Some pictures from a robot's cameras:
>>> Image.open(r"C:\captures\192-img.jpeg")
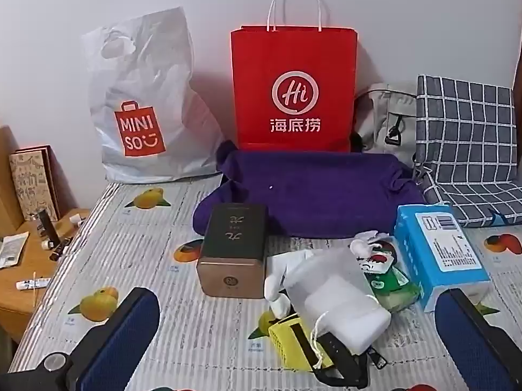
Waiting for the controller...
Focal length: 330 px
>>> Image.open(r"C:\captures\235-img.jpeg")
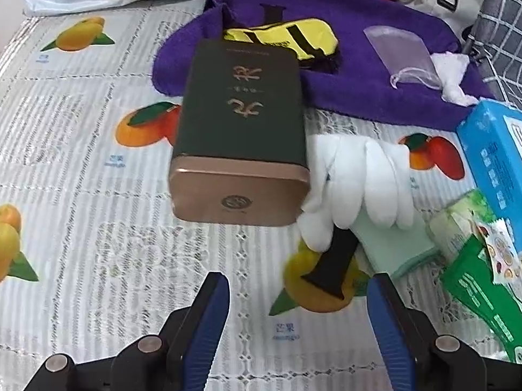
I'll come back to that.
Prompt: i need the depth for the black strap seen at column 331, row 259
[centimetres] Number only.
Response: 22.8

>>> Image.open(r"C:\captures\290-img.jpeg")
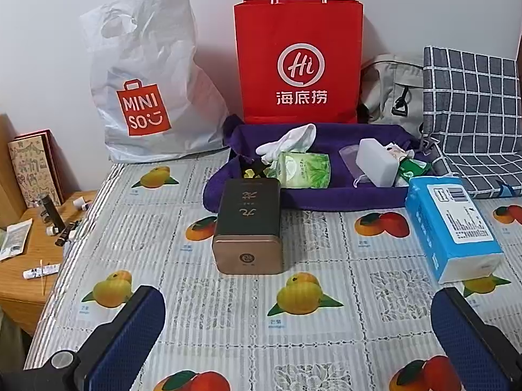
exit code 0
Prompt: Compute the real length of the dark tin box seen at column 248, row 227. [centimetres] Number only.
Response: 13.3

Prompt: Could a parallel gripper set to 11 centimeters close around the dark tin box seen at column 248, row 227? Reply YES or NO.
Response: YES

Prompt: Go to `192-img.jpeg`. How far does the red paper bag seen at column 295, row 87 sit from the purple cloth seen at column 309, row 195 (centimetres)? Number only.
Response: 19.9

